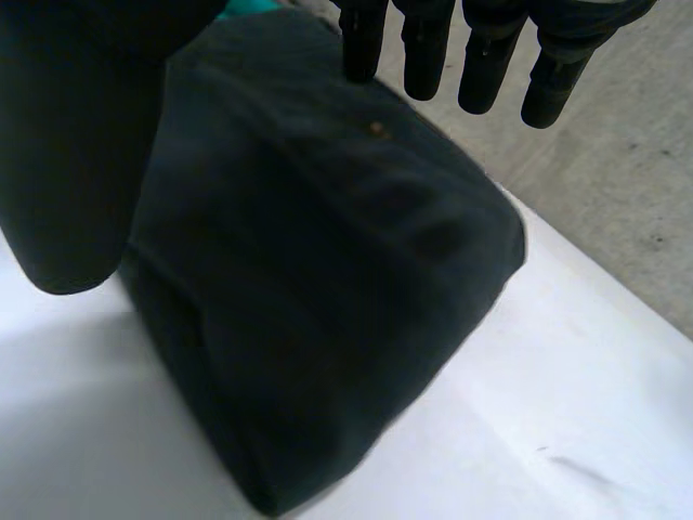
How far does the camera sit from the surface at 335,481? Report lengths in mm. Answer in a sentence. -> Relative to the camera, the surface at 335,481 sits at a depth of 135 millimeters.
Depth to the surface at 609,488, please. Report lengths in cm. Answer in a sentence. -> The surface at 609,488 lies at roughly 20.7 centimeters from the camera.
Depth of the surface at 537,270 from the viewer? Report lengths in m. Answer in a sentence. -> Looking through the camera, the surface at 537,270 is about 0.420 meters away.
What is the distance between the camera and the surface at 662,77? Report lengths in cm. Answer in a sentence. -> Seen from the camera, the surface at 662,77 lies at a depth of 56.4 centimeters.
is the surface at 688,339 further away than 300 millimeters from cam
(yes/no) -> yes
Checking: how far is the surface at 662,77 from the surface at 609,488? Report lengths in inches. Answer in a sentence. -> A straight line from the surface at 662,77 to the surface at 609,488 would be 22.9 inches long.
